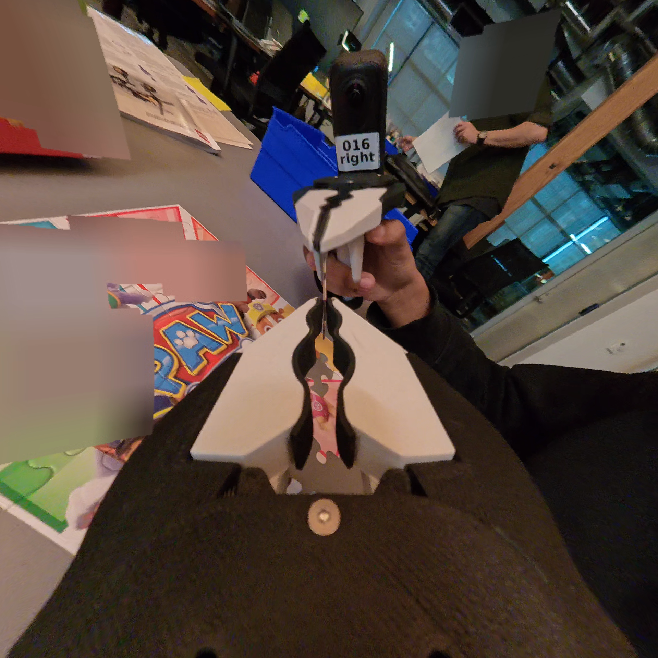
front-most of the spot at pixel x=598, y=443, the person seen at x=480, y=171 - The spot at pixel x=598, y=443
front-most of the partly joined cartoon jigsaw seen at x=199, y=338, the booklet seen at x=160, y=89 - The partly joined cartoon jigsaw
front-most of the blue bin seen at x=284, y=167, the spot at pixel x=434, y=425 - The spot at pixel x=434, y=425
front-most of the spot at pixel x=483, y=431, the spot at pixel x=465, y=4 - The spot at pixel x=483, y=431
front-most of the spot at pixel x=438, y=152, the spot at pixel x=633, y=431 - The spot at pixel x=633, y=431
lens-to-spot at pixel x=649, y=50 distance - 242.3 cm
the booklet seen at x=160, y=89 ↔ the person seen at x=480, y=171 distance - 165.5 cm
